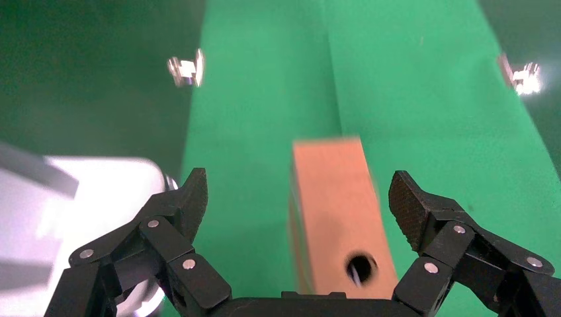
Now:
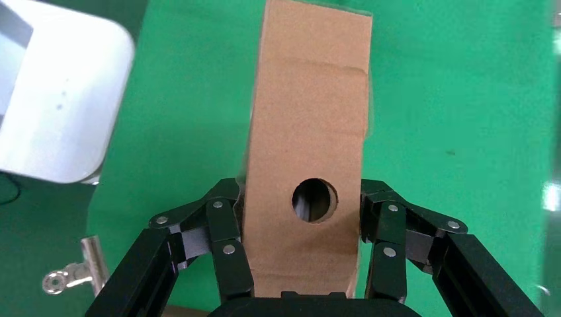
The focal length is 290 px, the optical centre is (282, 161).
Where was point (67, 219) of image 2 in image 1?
out of view
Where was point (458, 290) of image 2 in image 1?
on the gripper
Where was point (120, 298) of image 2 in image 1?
on the gripper
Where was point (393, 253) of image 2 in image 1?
on the gripper
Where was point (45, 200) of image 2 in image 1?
out of view
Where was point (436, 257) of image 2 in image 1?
on the gripper
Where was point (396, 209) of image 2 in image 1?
on the gripper
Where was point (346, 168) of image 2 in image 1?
moved
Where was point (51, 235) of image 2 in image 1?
out of view
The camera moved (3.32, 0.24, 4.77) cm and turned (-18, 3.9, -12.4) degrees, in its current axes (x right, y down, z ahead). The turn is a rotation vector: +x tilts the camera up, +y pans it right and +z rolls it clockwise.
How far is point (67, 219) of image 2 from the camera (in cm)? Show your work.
Match in image 1: out of view, so can't triangulate
Depth ≈ 35.9 cm
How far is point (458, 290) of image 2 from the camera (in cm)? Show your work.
Match in image 1: it moves with the camera, so can't triangulate
Depth ≈ 9.5 cm
